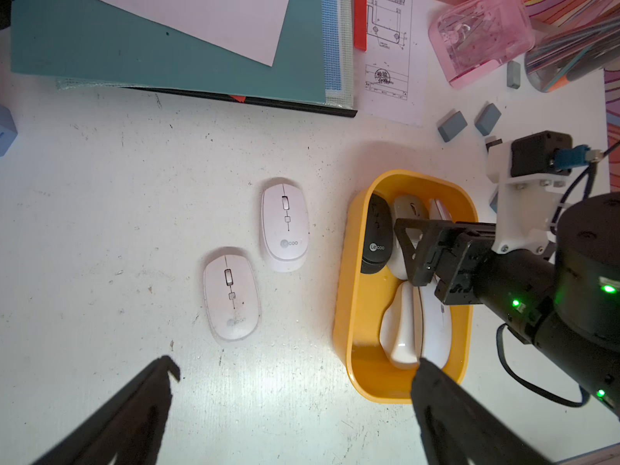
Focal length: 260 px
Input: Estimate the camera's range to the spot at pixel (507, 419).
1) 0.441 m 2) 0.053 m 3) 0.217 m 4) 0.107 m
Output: 1
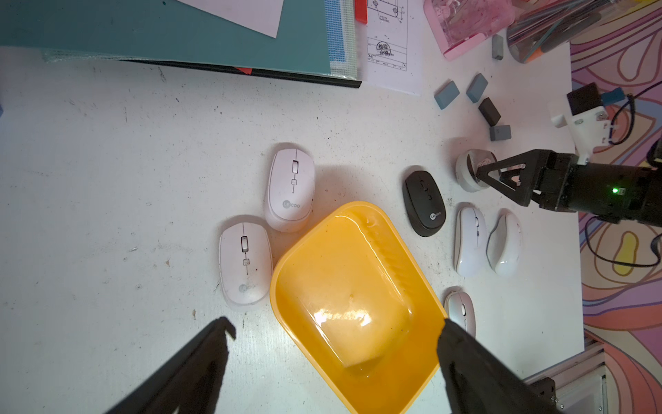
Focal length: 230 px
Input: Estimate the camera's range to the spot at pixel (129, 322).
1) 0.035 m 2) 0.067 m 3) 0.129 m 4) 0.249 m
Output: 4
